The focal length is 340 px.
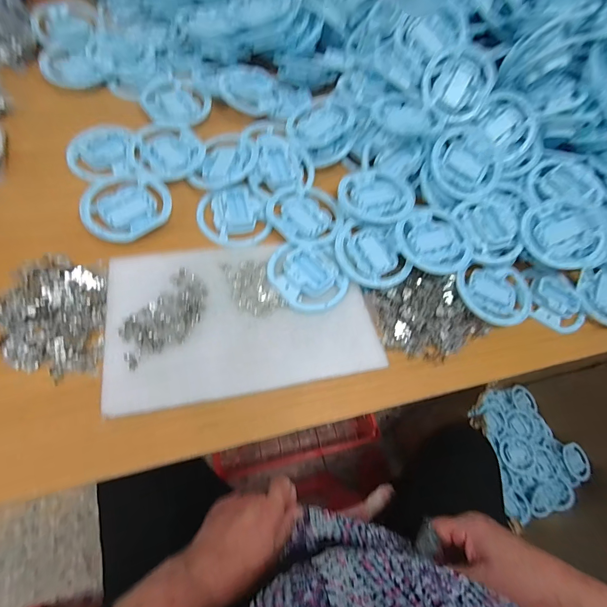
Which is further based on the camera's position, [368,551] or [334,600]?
[368,551]

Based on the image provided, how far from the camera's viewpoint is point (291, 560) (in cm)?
36.4

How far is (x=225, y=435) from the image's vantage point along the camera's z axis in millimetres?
359

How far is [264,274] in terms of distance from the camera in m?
0.434

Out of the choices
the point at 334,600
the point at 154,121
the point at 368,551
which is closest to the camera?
the point at 334,600

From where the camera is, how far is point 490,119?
545 mm

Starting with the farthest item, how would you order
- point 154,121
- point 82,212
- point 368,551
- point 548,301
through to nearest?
point 154,121, point 548,301, point 82,212, point 368,551

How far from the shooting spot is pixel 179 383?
0.368 m

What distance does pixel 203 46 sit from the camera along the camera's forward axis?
1.889 feet

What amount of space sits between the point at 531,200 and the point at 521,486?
958mm

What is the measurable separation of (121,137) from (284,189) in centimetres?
24.9

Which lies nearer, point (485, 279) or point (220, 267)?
point (220, 267)

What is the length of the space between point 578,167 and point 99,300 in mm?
690

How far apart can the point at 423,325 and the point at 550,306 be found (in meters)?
0.195

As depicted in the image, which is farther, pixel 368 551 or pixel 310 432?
pixel 310 432

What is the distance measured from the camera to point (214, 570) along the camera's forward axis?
0.310 meters

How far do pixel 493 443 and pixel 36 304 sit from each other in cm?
124.5

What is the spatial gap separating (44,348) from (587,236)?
2.247 ft

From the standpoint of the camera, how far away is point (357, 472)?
1.045 m

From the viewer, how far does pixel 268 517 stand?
35.1 centimetres

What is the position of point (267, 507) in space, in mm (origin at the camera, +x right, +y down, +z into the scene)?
(-38, 213, 359)

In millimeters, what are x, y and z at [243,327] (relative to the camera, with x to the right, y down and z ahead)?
(-71, 29, 404)

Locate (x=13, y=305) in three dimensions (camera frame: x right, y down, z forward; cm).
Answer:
(-31.5, 0.2, 37.2)
